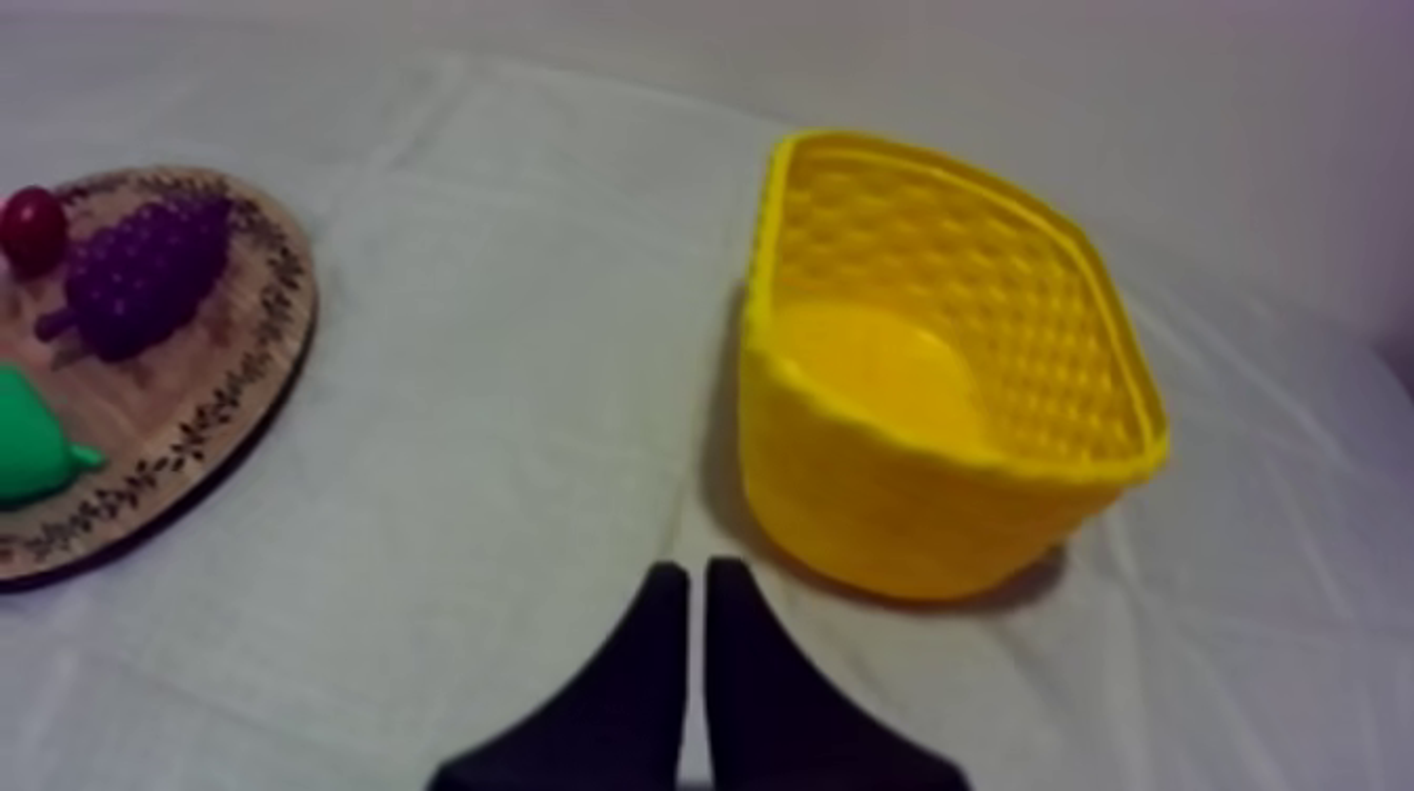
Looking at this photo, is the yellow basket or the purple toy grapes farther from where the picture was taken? yellow basket
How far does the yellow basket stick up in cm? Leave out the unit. 10.7
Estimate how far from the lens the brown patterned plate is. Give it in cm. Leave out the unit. 30.6
